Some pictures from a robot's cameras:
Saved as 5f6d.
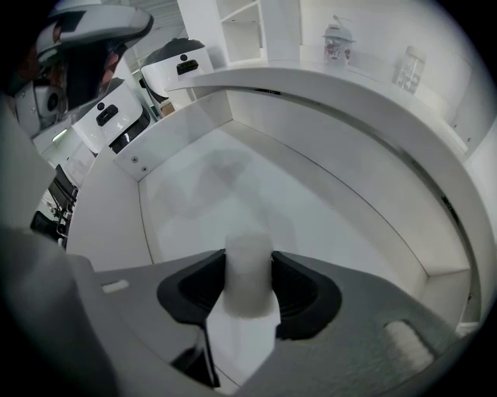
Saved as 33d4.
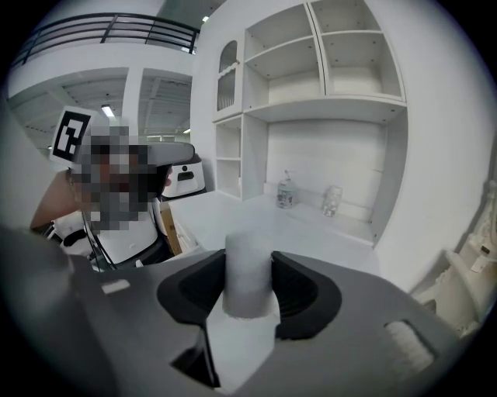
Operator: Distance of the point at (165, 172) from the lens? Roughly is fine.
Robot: Approx. 152 millimetres
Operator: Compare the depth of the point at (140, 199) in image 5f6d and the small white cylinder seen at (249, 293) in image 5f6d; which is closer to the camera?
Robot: The small white cylinder seen at (249, 293) in image 5f6d
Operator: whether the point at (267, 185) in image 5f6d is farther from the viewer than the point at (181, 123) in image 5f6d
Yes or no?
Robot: No
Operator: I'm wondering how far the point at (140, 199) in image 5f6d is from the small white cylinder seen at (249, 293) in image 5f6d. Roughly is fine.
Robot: Approx. 244 millimetres
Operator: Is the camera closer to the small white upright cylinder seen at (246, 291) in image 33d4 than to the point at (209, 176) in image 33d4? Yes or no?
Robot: Yes
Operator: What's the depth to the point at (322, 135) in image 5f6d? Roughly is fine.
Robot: Approx. 133 millimetres
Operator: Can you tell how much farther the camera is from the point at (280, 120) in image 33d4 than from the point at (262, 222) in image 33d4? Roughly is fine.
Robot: Approx. 139 millimetres
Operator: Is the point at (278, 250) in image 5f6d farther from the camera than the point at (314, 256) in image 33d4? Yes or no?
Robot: No
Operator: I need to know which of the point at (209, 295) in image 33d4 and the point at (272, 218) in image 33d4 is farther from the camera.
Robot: The point at (272, 218) in image 33d4
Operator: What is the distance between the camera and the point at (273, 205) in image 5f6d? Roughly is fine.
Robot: Approx. 146 millimetres
